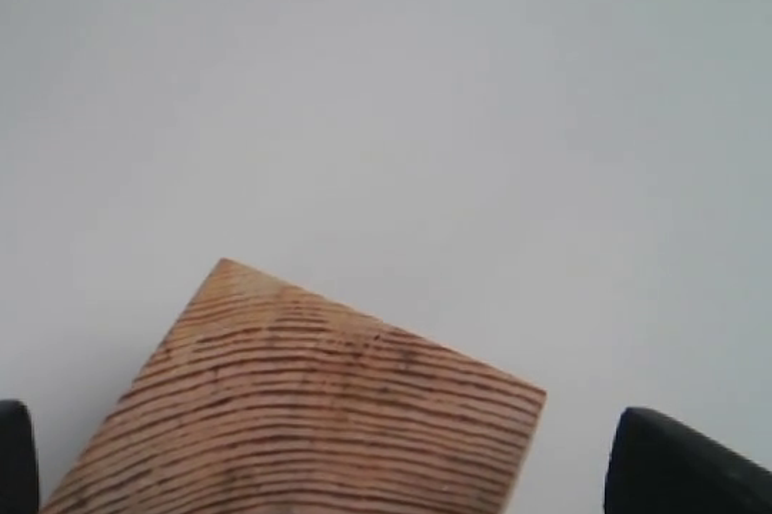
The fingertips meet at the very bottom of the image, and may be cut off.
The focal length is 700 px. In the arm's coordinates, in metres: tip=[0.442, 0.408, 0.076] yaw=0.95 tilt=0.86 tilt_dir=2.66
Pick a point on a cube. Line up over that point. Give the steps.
Cube: at (302, 480)
Where the gripper would land: (331, 505)
Offset right in the picture ≈ -0.006 m
Offset up in the picture ≈ 0.005 m
Picture right, in the arm's axes = (cos(yaw), sin(yaw)) = (cos(0.95), sin(0.95)) = (0.582, 0.813)
Picture up, in the arm's axes = (-sin(yaw), cos(yaw)) = (-0.813, 0.582)
Move = offset right · picture right + offset up · picture up = -0.006 · (0.582, 0.813) + 0.005 · (-0.813, 0.582) = (-0.008, -0.002) m
New position = tip + move = (0.442, 0.408) + (-0.008, -0.002) = (0.434, 0.406) m
Length of the move = √((-0.008)² + (-0.002)²) = 0.008 m
Already lined up (within 0.02 m)? 0.008 < 0.02, so yes
